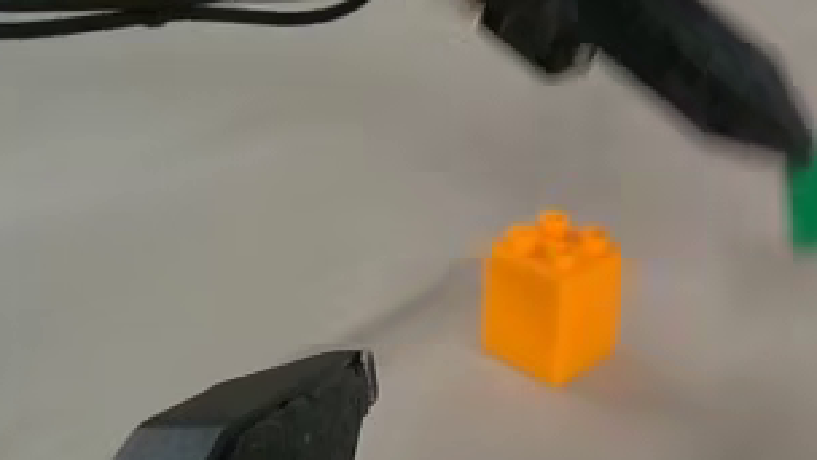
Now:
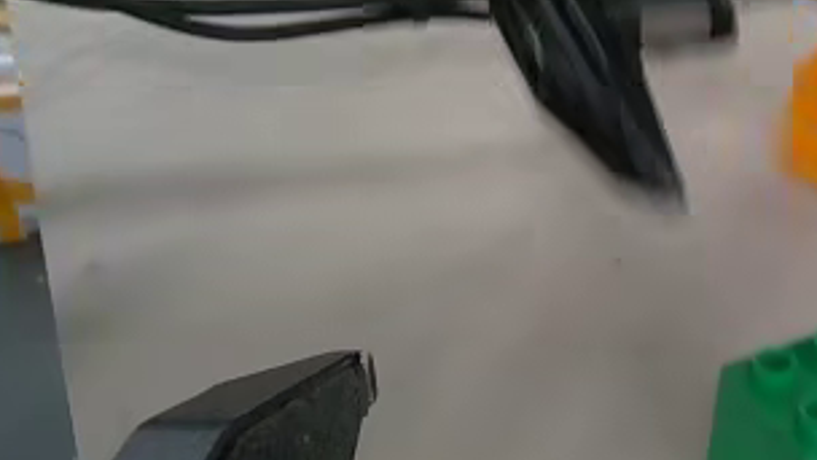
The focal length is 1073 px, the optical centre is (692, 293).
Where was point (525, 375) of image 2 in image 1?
out of view
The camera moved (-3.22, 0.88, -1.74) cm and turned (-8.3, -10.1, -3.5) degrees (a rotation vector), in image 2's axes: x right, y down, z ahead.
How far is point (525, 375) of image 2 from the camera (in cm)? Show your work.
Match in image 1: out of view, so can't triangulate
Estimated depth ≈ 26.2 cm
